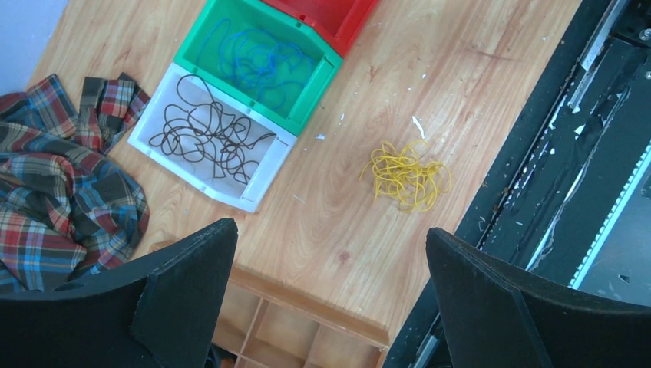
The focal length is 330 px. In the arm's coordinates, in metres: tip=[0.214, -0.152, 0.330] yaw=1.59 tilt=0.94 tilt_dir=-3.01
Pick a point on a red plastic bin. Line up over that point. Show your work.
Red plastic bin: pixel (335, 17)
Spot straight below the gripper: (366, 215)
Offset right in the picture ≈ -0.047 m
Offset up in the picture ≈ 0.284 m
Picture right, in the arm's axes = (cos(yaw), sin(yaw)) = (cos(1.59), sin(1.59)) = (-0.019, 1.000)
Picture up, in the arm's axes = (-sin(yaw), cos(yaw)) = (-1.000, -0.019)
Move = offset right · picture right + offset up · picture up = -0.047 · (-0.019, 1.000) + 0.284 · (-1.000, -0.019) = (-0.283, -0.052) m
New position = tip + move = (0.214, -0.152) + (-0.283, -0.052) = (-0.069, -0.204) m
Distance to move = √((-0.283)² + (-0.052)²) = 0.288 m
Lined up before moving (within 0.02 m)? 0.288 ≥ 0.02, so no
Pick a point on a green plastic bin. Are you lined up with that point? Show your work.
Green plastic bin: pixel (285, 103)
Spot straight below the gripper: (366, 215)
Offset right in the picture ≈ -0.117 m
Offset up in the picture ≈ 0.158 m
Picture right, in the arm's axes = (cos(yaw), sin(yaw)) = (cos(1.59), sin(1.59)) = (-0.019, 1.000)
Picture up, in the arm's axes = (-sin(yaw), cos(yaw)) = (-1.000, -0.019)
Move = offset right · picture right + offset up · picture up = -0.117 · (-0.019, 1.000) + 0.158 · (-1.000, -0.019) = (-0.156, -0.120) m
New position = tip + move = (0.214, -0.152) + (-0.156, -0.120) = (0.058, -0.272) m
Distance to move = √((-0.156)² + (-0.120)²) = 0.197 m
Lined up (within 0.02 m)? 0.197 ≥ 0.02, so no
